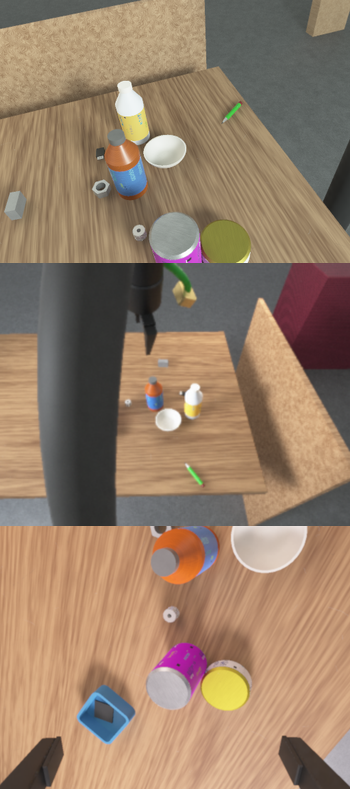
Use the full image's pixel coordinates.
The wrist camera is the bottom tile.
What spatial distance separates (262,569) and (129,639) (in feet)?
0.889

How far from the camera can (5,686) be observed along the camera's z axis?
763 mm

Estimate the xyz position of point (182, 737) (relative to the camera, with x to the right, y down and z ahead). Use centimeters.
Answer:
(1.5, 16.5, 64.6)

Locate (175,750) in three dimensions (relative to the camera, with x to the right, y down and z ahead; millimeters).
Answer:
(2, 200, 667)

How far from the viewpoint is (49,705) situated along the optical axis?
74.0 centimetres

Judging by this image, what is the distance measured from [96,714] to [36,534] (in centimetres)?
37.9

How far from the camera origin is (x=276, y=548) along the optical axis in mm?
447

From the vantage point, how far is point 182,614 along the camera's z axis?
536mm

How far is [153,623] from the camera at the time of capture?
1.841 ft

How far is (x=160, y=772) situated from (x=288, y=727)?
12.28 inches

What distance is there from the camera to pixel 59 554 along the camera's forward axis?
566 mm

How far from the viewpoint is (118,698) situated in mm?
650

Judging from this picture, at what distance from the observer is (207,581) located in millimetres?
501

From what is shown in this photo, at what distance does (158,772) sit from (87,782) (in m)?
0.225
